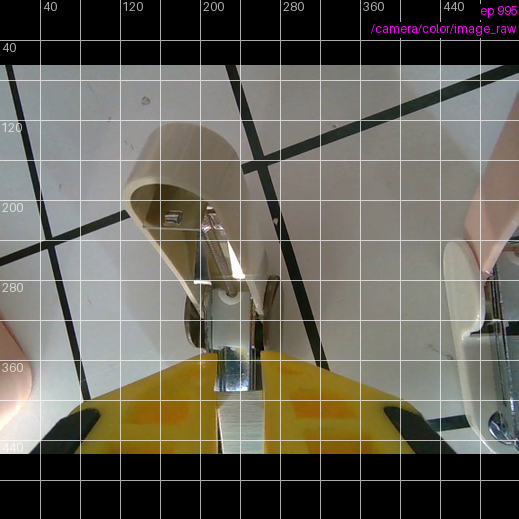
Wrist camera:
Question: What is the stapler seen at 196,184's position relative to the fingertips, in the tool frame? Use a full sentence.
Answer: Your fingertips get to the stapler seen at 196,184 if you move the hand 0.8cm left, 5.3cm up and 0.6cm back.

